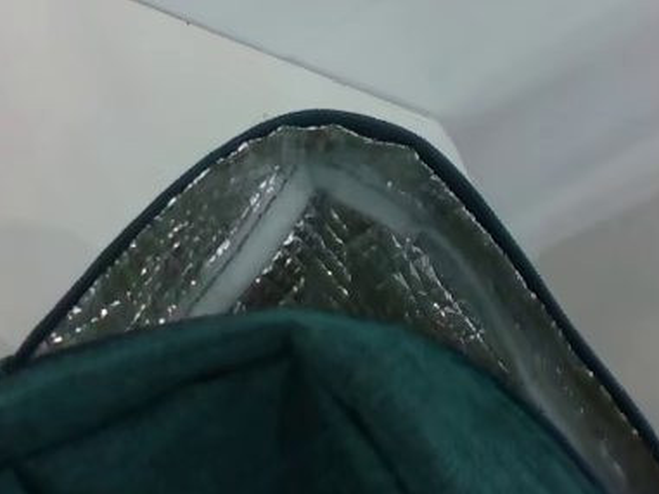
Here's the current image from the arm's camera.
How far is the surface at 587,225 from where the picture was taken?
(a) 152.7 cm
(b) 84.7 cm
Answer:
(a) 152.7 cm
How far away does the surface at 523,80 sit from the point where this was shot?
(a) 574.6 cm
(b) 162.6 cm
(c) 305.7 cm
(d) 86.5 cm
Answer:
(d) 86.5 cm
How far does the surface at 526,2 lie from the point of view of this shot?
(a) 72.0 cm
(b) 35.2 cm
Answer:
(a) 72.0 cm
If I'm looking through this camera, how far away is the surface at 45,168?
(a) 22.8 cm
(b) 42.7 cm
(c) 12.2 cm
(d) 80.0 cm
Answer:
(b) 42.7 cm
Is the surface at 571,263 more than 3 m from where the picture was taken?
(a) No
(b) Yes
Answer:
(a) No
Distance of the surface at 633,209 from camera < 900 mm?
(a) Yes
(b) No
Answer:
(b) No
